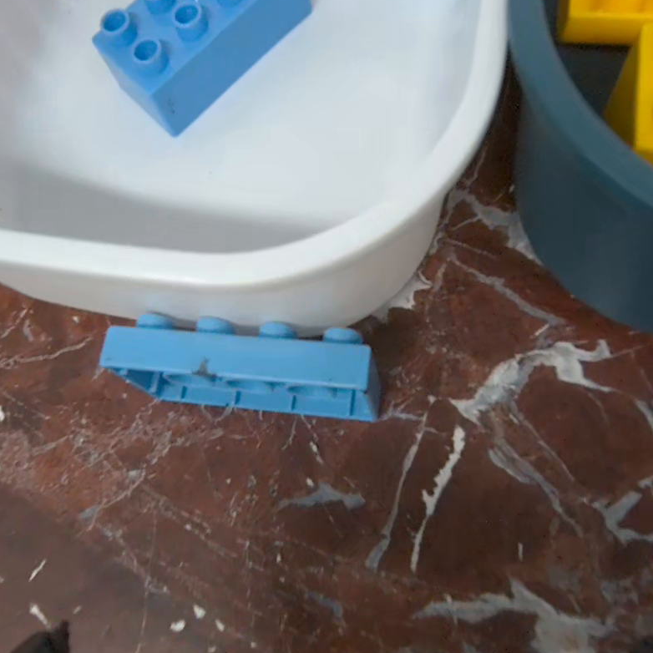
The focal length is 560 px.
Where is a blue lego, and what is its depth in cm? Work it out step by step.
Location: (222, 367)
Endpoints: (103, 349), (377, 377)
Span in pixels = sqrt((377 - 103)^2 + (377 - 349)^2) = 275 px
Real span ≈ 6.5 cm
Distance from the camera = focal length * real span / span in pixels = 560 * 6.5 / 275 = 13.2 cm
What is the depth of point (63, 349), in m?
0.172
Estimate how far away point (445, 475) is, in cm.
14.4
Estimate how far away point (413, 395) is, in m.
0.151
